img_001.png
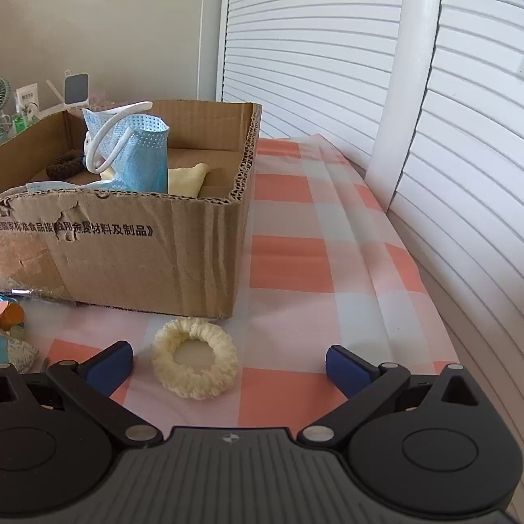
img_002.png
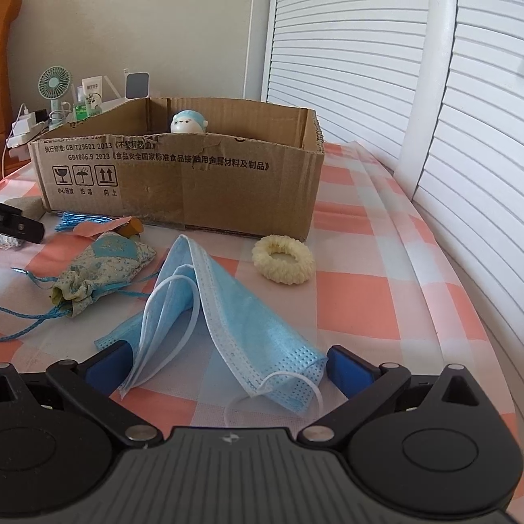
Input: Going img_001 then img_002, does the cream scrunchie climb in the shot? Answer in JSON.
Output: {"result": "yes"}
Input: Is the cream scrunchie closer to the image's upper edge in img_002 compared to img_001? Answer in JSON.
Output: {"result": "yes"}
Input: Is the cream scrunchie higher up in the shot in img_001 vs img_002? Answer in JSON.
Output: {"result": "no"}
